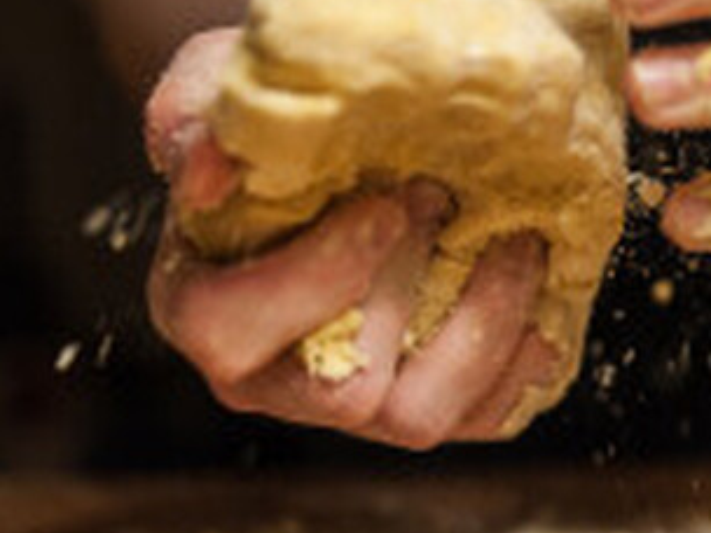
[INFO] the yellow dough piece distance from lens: 0.575m
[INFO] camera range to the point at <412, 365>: 0.631m
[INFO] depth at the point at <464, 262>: 0.637m
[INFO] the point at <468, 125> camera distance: 0.584m
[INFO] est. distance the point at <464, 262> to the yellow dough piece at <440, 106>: 0.072m
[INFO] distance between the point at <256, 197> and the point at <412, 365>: 0.070m
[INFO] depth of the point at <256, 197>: 0.587m
